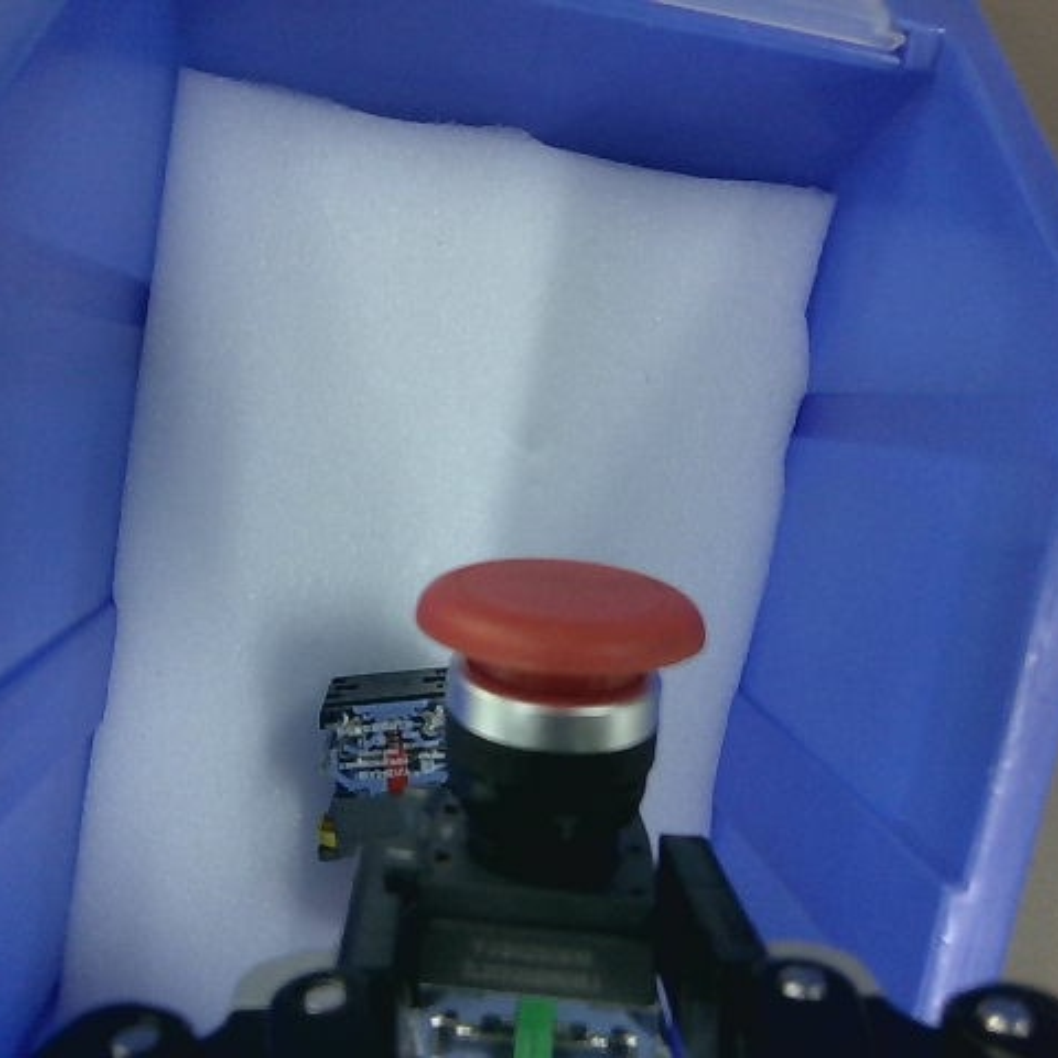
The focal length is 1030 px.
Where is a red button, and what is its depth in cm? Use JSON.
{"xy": [543, 627], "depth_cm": 14.3}
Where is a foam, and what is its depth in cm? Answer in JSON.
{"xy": [444, 347], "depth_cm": 28.7}
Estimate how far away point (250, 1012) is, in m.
0.116
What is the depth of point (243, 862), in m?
0.302
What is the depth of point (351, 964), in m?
0.119
